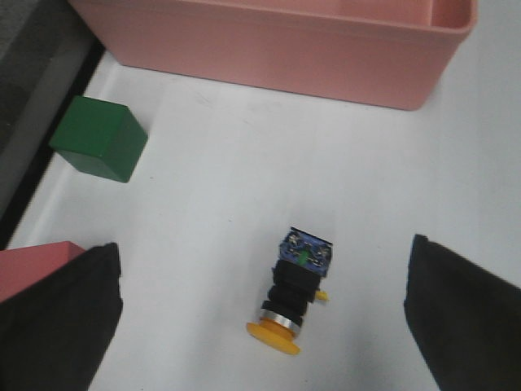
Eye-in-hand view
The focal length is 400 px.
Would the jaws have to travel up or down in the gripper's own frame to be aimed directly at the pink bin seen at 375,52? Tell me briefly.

Shift up.

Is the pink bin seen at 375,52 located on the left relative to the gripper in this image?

no

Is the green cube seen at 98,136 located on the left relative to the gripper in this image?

yes

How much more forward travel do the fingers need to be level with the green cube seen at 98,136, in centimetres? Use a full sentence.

The along-axis distance from the fingertips to the green cube seen at 98,136 works out to 20.1 centimetres.

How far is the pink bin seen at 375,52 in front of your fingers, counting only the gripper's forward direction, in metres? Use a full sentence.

Counting only the direction the gripper points, the pink bin seen at 375,52 is ahead of the jaw tips by 0.199 metres.

